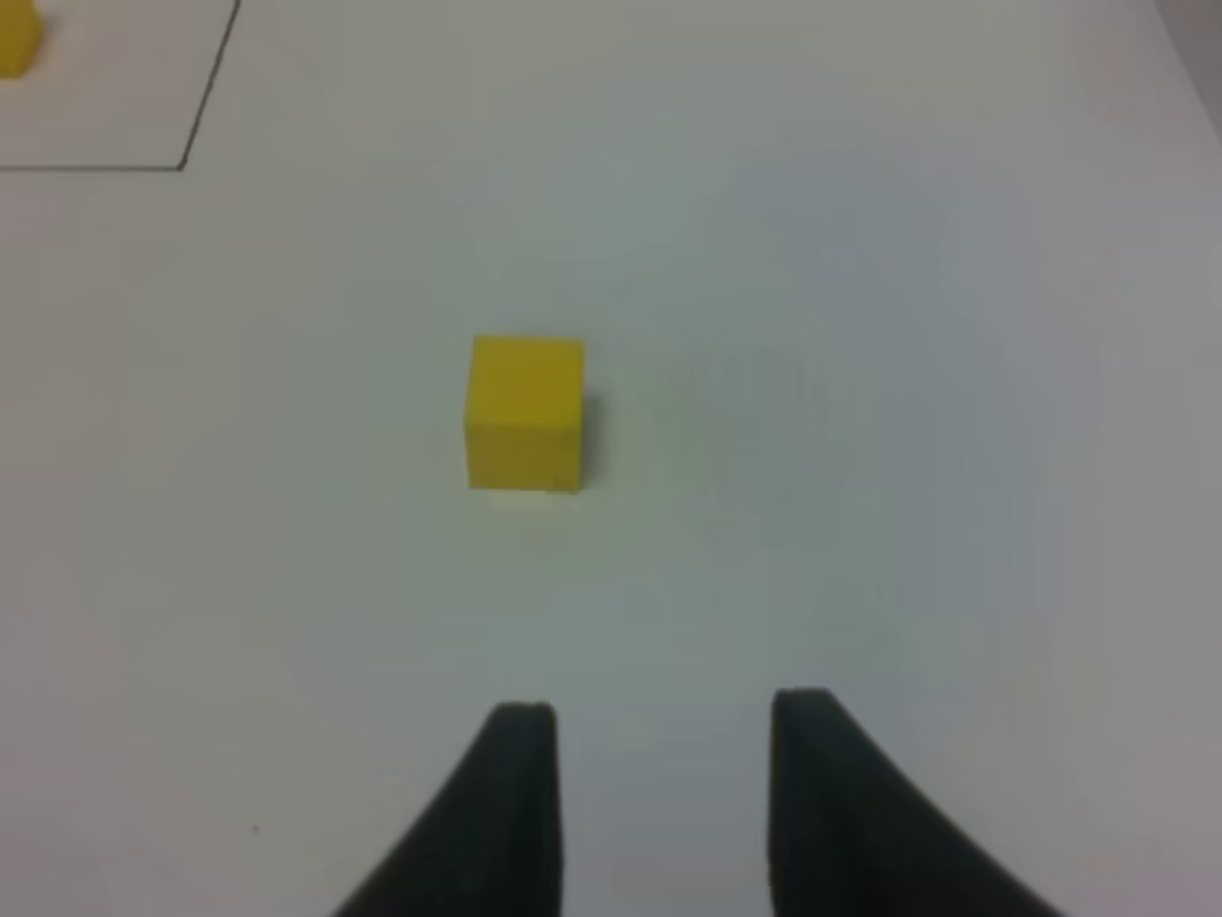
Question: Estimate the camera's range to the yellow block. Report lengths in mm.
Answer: Approximately 394 mm

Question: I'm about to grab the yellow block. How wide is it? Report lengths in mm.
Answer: Approximately 40 mm

